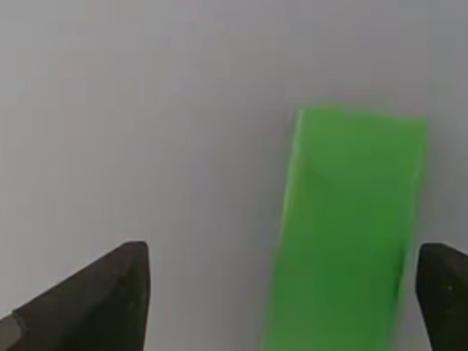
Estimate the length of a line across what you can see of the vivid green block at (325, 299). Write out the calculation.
Actual size: about 2.3 cm
Edges: (272, 291), (396, 311)
Size in the image = sqrt((396 - 272)^2 + (311 - 291)^2) = 126 px
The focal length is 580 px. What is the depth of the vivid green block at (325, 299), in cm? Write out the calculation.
Distance from the camera = focal length * actual size / size in the image = 580 * 2.3 / 126 = 10.6 cm
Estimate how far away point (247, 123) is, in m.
0.122
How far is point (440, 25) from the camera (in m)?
0.117
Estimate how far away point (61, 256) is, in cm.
12.9
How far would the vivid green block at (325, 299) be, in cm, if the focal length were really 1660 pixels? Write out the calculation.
Distance from the camera = focal length * actual size / size in the image = 1660 * 2.3 / 126 = 30.3 cm
